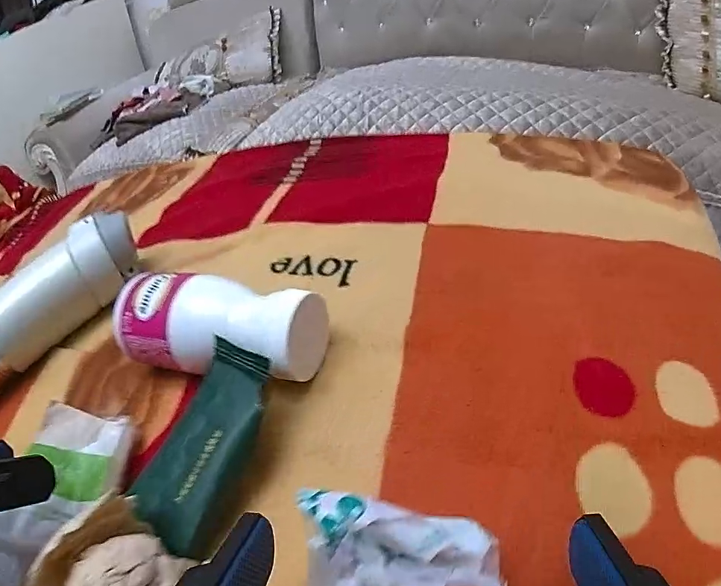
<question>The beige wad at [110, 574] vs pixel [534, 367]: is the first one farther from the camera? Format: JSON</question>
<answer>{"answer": false}</answer>
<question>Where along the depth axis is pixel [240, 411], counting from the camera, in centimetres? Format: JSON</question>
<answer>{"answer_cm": 16.5}</answer>
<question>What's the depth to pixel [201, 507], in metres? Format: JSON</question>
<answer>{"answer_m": 0.145}</answer>
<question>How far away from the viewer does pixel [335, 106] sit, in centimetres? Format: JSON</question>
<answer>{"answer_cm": 101.6}</answer>
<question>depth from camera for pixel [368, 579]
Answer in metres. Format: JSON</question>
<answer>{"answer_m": 0.107}</answer>
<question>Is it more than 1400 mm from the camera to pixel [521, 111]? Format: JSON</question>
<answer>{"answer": false}</answer>
